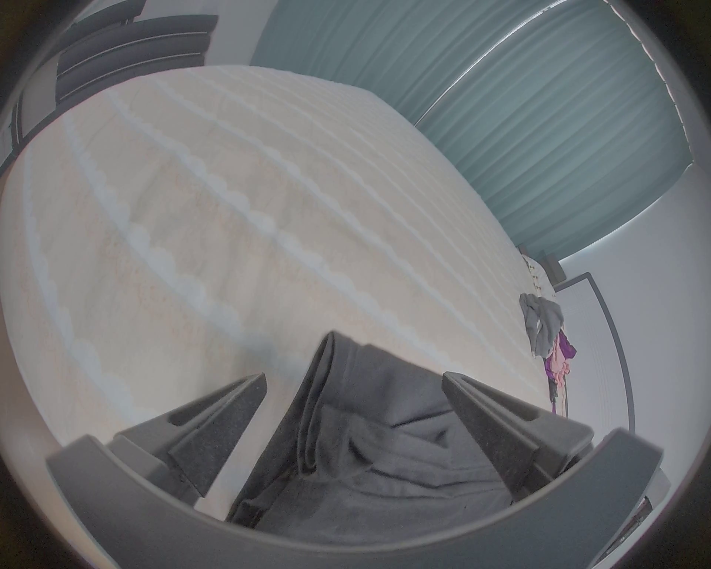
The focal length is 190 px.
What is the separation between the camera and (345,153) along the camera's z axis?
0.870 feet

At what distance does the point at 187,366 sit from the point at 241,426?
0.051 m

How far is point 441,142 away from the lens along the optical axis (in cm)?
111.6

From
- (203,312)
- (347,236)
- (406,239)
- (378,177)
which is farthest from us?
(378,177)

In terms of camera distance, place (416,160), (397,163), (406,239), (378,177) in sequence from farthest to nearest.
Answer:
1. (416,160)
2. (397,163)
3. (378,177)
4. (406,239)

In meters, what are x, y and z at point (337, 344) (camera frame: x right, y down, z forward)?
(-0.013, 0.044, 0.138)

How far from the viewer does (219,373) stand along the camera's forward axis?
0.090 m

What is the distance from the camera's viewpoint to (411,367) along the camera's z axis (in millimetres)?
165

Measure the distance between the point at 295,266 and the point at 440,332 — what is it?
0.586 ft

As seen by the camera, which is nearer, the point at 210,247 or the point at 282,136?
the point at 210,247

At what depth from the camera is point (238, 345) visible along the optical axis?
0.103 meters

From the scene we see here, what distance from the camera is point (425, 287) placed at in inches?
9.11

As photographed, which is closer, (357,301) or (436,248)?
(357,301)

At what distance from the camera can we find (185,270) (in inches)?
3.90

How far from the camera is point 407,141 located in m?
0.549

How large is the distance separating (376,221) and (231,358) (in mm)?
205

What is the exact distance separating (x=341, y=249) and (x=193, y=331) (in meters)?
0.136

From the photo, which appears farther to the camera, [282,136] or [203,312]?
[282,136]

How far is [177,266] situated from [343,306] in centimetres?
12.5

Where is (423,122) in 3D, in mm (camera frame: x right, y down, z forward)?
(483, -1140, 1058)

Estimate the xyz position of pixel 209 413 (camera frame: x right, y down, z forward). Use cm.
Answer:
(-5.1, 4.5, 4.9)

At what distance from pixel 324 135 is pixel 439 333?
13.27 inches

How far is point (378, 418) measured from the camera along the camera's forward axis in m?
0.128
